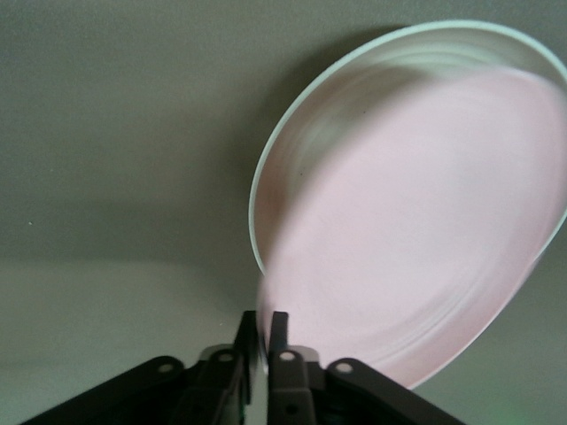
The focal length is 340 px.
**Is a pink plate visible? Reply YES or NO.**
YES

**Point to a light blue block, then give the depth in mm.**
Not visible

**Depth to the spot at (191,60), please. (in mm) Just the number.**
172

